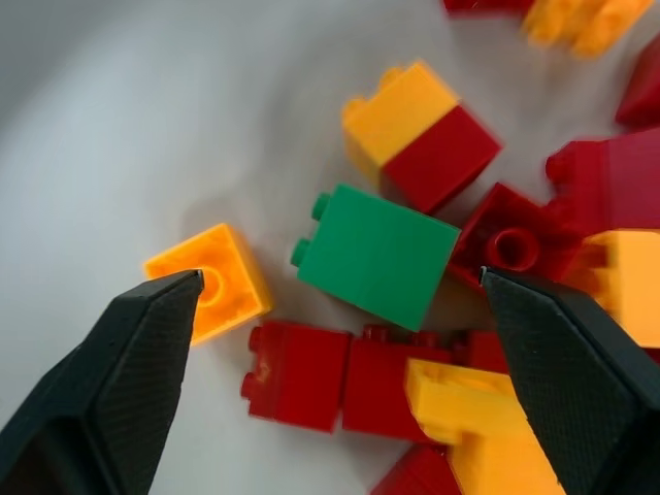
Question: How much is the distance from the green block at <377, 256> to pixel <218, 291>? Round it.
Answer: 2 in.

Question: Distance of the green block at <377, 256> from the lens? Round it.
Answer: 4 in.

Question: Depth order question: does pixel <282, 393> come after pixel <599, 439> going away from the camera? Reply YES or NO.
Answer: YES.

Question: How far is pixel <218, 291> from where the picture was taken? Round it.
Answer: 5 in.

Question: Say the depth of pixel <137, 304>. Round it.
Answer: 3 in.

